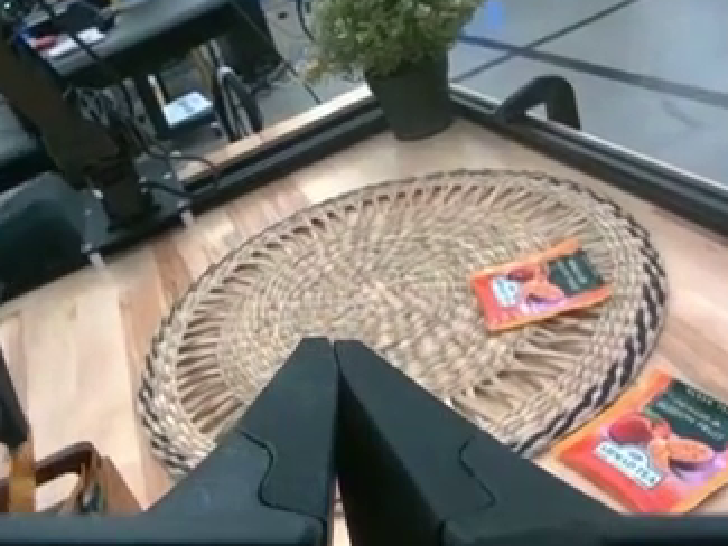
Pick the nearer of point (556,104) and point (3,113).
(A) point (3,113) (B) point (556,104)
(B) point (556,104)
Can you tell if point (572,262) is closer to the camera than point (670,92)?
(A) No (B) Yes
(B) Yes
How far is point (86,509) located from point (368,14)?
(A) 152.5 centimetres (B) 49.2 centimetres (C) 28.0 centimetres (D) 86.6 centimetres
(B) 49.2 centimetres
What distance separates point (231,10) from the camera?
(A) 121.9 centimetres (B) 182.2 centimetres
(A) 121.9 centimetres
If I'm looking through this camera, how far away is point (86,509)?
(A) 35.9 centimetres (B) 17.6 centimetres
(A) 35.9 centimetres
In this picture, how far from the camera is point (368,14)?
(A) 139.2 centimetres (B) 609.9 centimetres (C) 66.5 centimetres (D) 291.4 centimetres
(C) 66.5 centimetres
